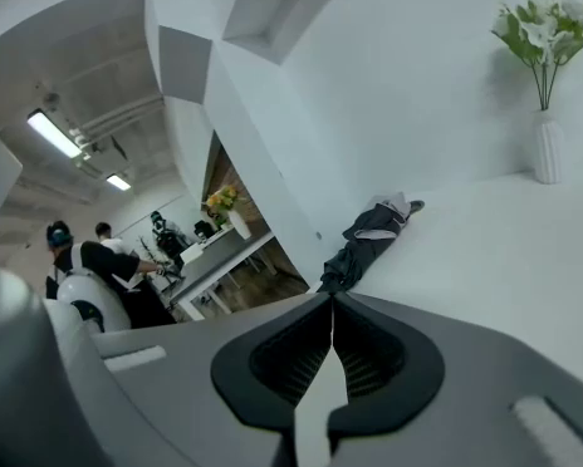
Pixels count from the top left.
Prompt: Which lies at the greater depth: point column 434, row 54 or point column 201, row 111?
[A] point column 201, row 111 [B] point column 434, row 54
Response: A

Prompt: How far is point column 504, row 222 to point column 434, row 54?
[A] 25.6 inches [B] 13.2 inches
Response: B

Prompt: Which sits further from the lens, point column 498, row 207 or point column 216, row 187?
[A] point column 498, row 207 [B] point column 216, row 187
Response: B

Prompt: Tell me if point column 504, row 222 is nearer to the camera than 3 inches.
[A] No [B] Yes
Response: A

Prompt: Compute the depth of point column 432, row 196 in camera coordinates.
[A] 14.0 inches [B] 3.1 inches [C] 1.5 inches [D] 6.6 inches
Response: A

